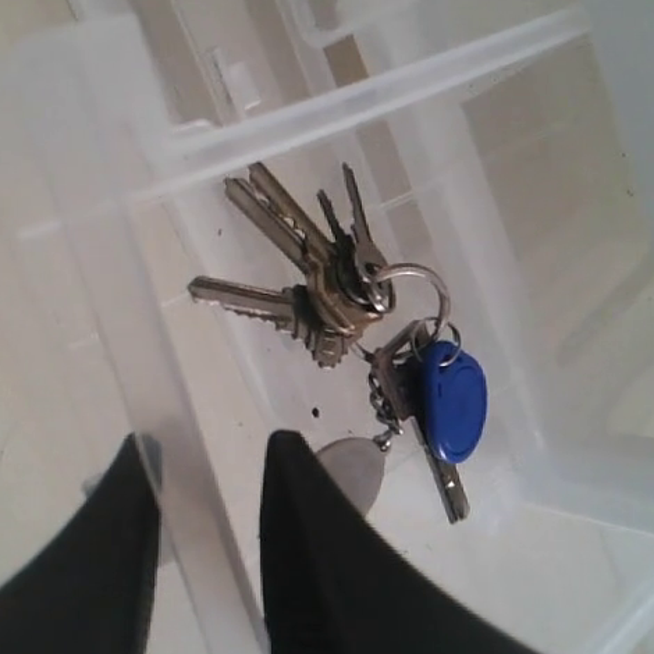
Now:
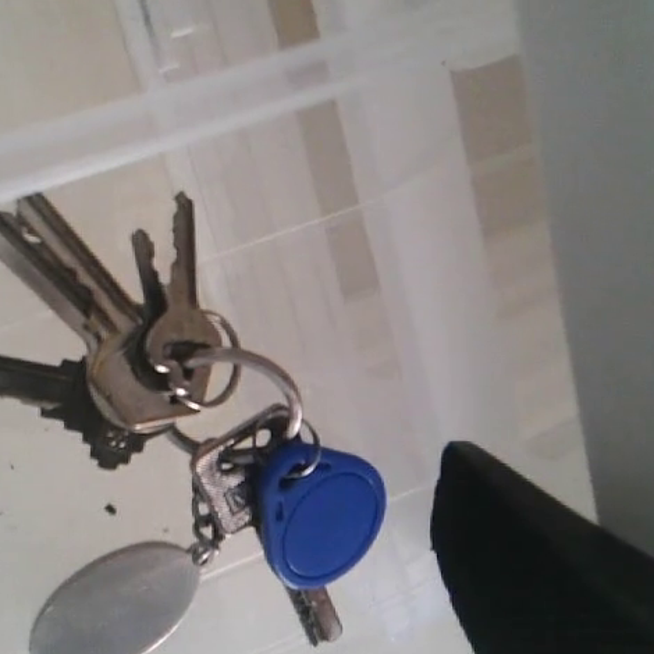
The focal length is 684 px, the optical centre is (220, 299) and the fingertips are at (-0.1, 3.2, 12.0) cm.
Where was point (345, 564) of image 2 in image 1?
[471, 445]
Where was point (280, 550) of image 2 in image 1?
[440, 425]
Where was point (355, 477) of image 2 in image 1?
[472, 371]
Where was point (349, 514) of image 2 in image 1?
[471, 401]
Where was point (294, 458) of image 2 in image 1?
[444, 350]
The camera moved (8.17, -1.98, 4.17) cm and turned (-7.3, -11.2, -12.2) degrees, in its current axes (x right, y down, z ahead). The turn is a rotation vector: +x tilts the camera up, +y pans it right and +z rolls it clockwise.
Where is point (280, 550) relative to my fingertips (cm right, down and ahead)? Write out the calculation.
Match in image 1: (440, 425)
Lens distortion: small
With the camera's turn undone = (440, 425) rotated by (7.3, 11.2, 12.2) degrees = (567, 404)
Shift in x = 567 - 280 = 287 px
Pixels from centre = 567 - 220 = 347 px
Depth = (focal length * move right - pixels from centre * move ahead) / shift = (684 * 8.17 - 347 * 4.17) / 287 = (5588.28 - 1446.99) / 287 = 4141.29 / 287 = 14.4 cm
Right of the camera = (x - centre x) * depth / focal length = (280 - 220) * 14.4 / 684 = 1.3 cm
Down from the camera = (y - centre y) * depth / focal length = (550 - 299) * 14.4 / 684 = 5.3 cm
Offset = (right, down, depth) - fingertips = (1.3, 5.3, 14.4) - (-0.1, 3.2, 12.0) = (1.4, 2.1, 2.4) cm
Between the fingers? no
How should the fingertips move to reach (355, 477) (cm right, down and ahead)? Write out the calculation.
Match in image 1: (472, 371)
Lens distortion: small
With the camera's turn undone = (472, 371) rotated by (7.3, 11.2, 12.2) degrees = (619, 358)
Shift in x = 619 - 355 = 264 px
Pixels from centre = 619 - 220 = 399 px
Depth = (focal length * move right - pixels from centre * move ahead) / shift = (684 * 8.17 - 399 * 4.17) / 264 = (5588.28 - 1663.83) / 264 = 3924.45 / 264 = 14.9 cm
Right of the camera = (x - centre x) * depth / focal length = (355 - 220) * 14.9 / 684 = 2.9 cm
Down from the camera = (y - centre y) * depth / focal length = (477 - 299) * 14.9 / 684 = 3.9 cm
Offset = (right, down, depth) - fingertips = (2.9, 3.9, 14.9) - (-0.1, 3.2, 12.0) = (3.0, 0.7, 2.9) cm
Between the fingers? no
